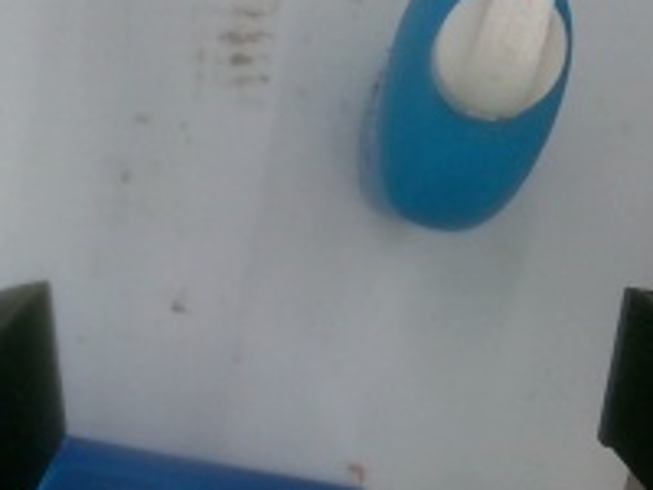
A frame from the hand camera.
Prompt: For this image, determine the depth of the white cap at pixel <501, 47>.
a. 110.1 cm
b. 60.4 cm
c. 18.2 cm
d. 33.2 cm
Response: c.

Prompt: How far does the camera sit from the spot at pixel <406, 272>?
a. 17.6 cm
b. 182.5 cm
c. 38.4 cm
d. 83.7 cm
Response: c.

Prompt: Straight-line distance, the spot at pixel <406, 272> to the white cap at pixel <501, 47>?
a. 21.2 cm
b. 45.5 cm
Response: a.

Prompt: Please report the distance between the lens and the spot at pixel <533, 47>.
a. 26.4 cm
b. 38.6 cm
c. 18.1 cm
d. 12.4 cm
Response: c.

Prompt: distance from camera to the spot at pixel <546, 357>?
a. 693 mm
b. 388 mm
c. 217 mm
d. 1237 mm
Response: b.

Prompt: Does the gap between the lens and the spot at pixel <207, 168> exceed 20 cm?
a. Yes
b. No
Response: a.

